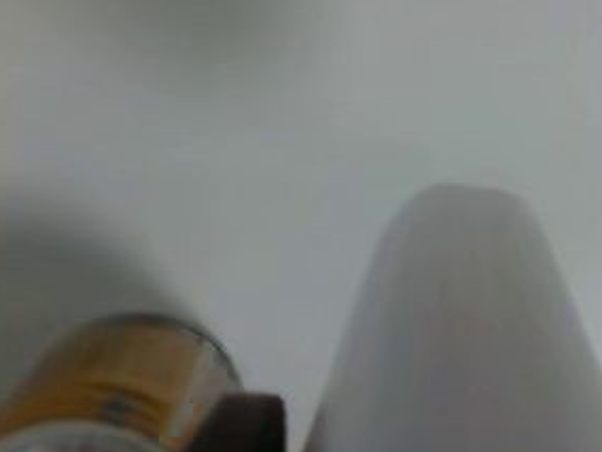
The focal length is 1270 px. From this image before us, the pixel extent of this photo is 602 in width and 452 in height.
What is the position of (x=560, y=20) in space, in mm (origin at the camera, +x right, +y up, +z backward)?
(74, 59, -358)

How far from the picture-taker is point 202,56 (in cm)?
36.2

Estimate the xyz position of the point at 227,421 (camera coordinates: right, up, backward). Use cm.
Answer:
(-0.6, -1.7, -11.2)

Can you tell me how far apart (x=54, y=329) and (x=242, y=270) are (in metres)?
0.056

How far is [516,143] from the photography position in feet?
1.192

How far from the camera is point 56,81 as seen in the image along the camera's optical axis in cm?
36.4

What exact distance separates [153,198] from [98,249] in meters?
0.021

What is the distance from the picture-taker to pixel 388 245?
354mm

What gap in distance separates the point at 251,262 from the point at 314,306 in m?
0.022

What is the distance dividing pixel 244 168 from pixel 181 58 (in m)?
0.036

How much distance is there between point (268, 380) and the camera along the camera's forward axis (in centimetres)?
37.5

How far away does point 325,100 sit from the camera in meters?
0.363

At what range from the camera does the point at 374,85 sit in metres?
0.362

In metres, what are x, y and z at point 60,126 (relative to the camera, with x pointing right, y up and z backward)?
(-0.067, 0.028, -0.365)

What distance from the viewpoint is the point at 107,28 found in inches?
14.22

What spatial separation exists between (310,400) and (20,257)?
0.092 m

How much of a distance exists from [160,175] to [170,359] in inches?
2.31

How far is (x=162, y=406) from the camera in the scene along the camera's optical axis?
12.02 inches
